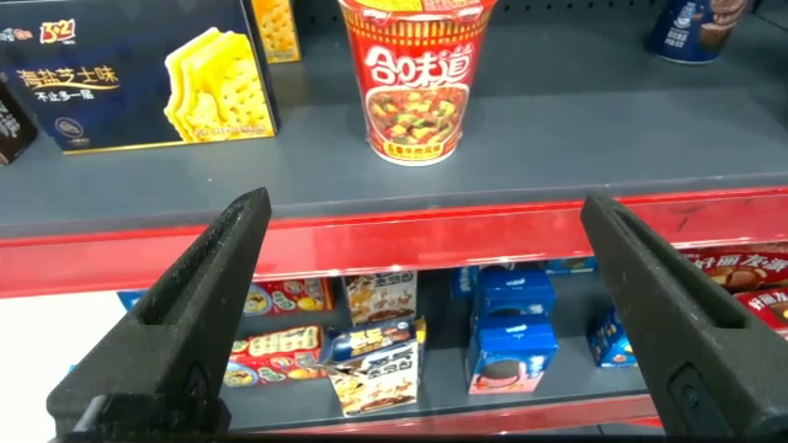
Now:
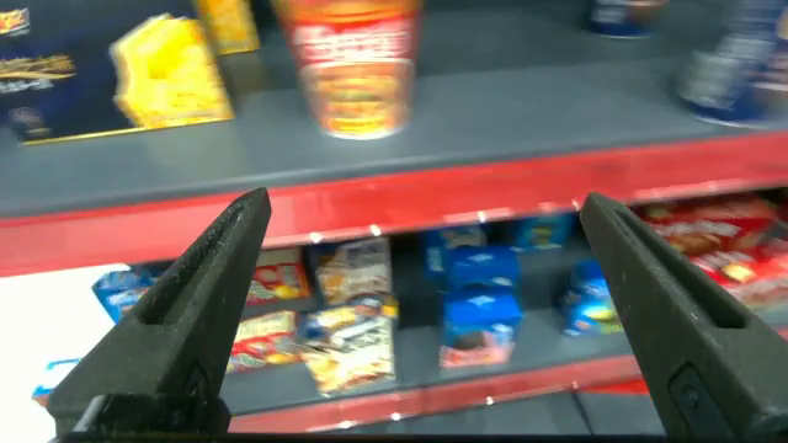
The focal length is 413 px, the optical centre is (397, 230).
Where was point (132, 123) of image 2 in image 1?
[175, 137]
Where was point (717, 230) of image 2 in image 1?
[768, 265]
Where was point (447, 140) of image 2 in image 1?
[507, 172]
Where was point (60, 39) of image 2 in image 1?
[110, 51]
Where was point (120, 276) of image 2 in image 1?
hidden
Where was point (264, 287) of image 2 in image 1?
[286, 297]
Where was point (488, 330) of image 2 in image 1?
[519, 359]
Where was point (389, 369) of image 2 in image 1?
[414, 393]
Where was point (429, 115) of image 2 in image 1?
[485, 141]
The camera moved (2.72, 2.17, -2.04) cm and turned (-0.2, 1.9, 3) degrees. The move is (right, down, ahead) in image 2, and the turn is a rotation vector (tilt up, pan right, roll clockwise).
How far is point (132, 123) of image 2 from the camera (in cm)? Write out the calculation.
Match in image 1: (175, 137)
Lens distortion: small
Without the rotation = (175, 137) rotated by (0.2, -1.9, -3) degrees = (152, 146)
Parallax in y = 146 - 123 = 23 px
Pixels from centre = 146 - 230 = -84 px
Depth = (focal length * move down - pixels from centre * move ahead) / parallax = (413 * 2.17 - (-84) * (-2.04)) / 23 = (896.21 - 171.36) / 23 = 724.85 / 23 = 31.5 cm
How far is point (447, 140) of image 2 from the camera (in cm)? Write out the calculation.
Match in image 1: (507, 172)
Lens distortion: small
Without the rotation = (507, 172) rotated by (0.2, -1.9, -3) degrees = (489, 166)
Parallax in x = 489 - 447 = 42 px
Pixels from centre = 489 - 397 = 92 px
Depth = (focal length * move right - pixels from centre * move ahead) / parallax = (413 * 2.72 - 92 * (-2.04)) / 42 = (1123.36 - (-187.68)) / 42 = 1311.04 / 42 = 31.2 cm
